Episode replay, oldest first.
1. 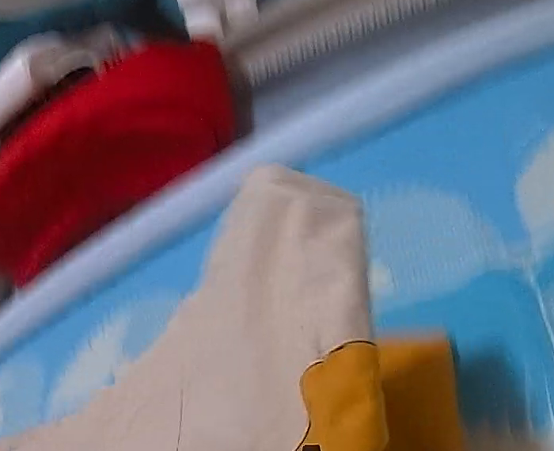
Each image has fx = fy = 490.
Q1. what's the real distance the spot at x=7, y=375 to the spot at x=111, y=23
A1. Around 27.9 inches

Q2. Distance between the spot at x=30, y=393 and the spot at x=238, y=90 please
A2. Around 35.7 inches

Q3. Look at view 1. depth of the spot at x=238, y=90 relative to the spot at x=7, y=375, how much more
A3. Around 21.9 inches

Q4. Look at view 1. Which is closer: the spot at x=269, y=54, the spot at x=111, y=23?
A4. The spot at x=111, y=23

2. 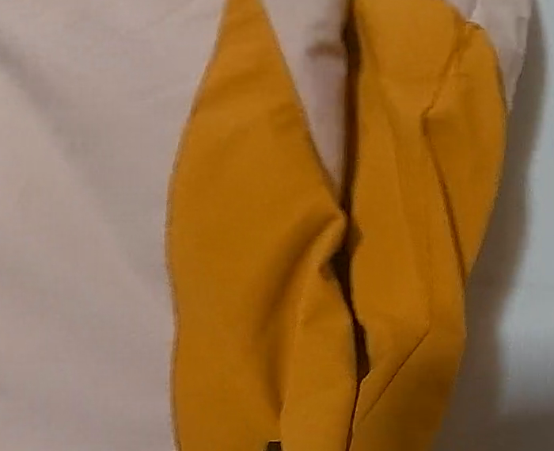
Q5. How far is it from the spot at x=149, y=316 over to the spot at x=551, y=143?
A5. Around 6.4 inches

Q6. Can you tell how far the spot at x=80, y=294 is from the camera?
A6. Around 7.4 inches

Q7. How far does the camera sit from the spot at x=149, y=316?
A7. Around 7.0 inches

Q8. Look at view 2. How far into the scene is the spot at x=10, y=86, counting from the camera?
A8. Around 9.0 inches

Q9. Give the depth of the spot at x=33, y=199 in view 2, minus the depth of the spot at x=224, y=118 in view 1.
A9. -25.9 inches

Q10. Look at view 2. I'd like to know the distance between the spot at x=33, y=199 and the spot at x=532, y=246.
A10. Around 8.1 inches

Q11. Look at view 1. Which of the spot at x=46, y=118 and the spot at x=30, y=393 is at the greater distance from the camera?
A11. The spot at x=46, y=118

